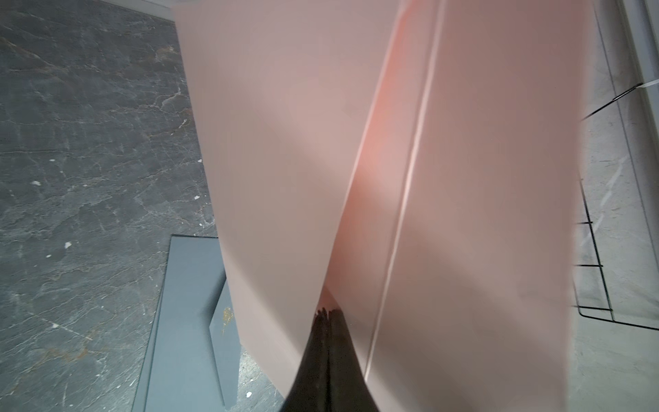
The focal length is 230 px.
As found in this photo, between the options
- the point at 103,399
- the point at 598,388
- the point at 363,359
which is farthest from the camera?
the point at 598,388

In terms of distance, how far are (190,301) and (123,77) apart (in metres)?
0.30

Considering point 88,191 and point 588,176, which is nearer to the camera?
point 88,191

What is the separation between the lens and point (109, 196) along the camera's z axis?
0.28m

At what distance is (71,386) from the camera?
0.24 metres

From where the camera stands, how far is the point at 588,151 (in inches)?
16.87

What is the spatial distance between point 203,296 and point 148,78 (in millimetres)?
302

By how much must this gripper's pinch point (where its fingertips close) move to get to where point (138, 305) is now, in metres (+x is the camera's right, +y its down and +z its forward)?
(-0.238, 0.076, 0.191)

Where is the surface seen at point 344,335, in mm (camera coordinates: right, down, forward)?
(5, 44, 78)

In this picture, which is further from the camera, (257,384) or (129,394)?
(257,384)

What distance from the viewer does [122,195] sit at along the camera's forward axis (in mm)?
292

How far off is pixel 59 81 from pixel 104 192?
5.14 inches

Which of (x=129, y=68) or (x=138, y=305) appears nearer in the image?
(x=138, y=305)

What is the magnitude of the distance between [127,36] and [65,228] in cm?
25.2

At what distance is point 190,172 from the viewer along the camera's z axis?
0.35 m

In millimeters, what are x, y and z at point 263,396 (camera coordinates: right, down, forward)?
(-104, 294, 363)

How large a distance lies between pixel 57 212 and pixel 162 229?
0.10m

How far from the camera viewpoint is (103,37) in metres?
0.30

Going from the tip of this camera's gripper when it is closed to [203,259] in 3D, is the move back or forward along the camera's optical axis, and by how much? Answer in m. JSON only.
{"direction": "forward", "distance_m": 0.242}

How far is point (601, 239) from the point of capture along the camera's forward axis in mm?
431

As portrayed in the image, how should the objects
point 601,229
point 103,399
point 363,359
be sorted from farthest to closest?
point 601,229 > point 103,399 > point 363,359

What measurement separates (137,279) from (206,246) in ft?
0.28

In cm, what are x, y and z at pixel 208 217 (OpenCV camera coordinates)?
(-18.4, 3.0, 35.2)

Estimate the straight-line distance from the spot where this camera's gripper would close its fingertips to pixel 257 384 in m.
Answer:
0.37

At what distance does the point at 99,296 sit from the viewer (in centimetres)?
26.6

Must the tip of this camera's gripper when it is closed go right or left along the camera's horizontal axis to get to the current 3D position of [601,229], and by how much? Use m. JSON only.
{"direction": "right", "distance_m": 0.509}

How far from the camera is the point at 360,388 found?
0.06 metres
